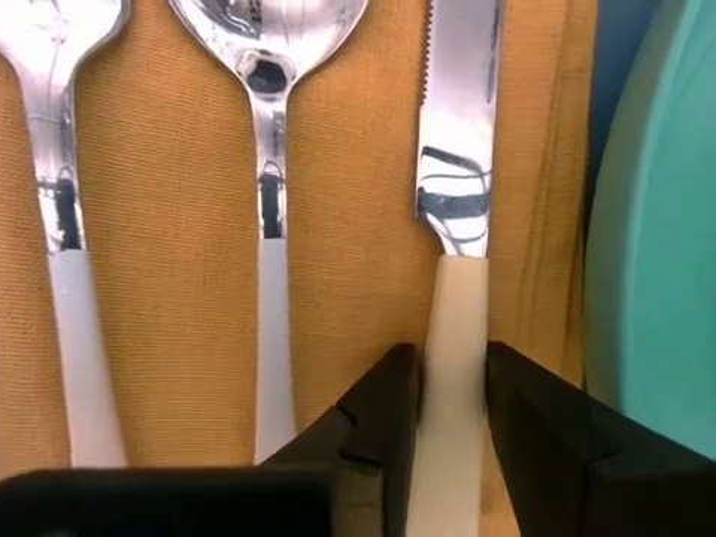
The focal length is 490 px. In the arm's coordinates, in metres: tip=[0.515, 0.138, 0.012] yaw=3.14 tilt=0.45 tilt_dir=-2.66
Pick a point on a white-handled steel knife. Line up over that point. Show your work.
White-handled steel knife: at (458, 224)
Where the gripper would land: (443, 358)
Gap right in the picture ~ -0.002 m
Gap up in the picture ~ 0.030 m
Picture right, in the arm's axes = (cos(yaw), sin(yaw)) = (cos(3.14), sin(3.14)) = (-1.000, 0.002)
Picture up, in the arm's axes = (-sin(yaw), cos(yaw)) = (-0.002, -1.000)
Move = gap right * picture right + gap up * picture up = -0.002 * (-1.000, 0.002) + 0.030 * (-0.002, -1.000) = (0.002, -0.030) m
Goal = tip + move = (0.515, 0.138) + (0.002, -0.030) = (0.517, 0.108) m
Length of the move = sqrt(0.002**2 + (-0.030)**2) = 0.030 m
Lined up before the move (within 0.02 m)? 0.030 >= 0.02, so no
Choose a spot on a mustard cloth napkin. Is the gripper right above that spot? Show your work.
Mustard cloth napkin: at (173, 240)
Where the gripper would land: (443, 358)
Gap right in the picture ~ -0.054 m
Gap up in the picture ~ 0.028 m
Picture right, in the arm's axes = (cos(yaw), sin(yaw)) = (cos(3.14), sin(3.14)) = (-1.000, 0.002)
Picture up, in the arm's axes = (-sin(yaw), cos(yaw)) = (-0.002, -1.000)
Move = gap right * picture right + gap up * picture up = -0.054 * (-1.000, 0.002) + 0.028 * (-0.002, -1.000) = (0.054, -0.028) m
Goal = tip + move = (0.515, 0.138) + (0.054, -0.028) = (0.569, 0.110) m
Length of the move = sqrt(0.054**2 + (-0.028)**2) = 0.061 m
Lined up (within 0.02 m)? 0.061 >= 0.02, so no
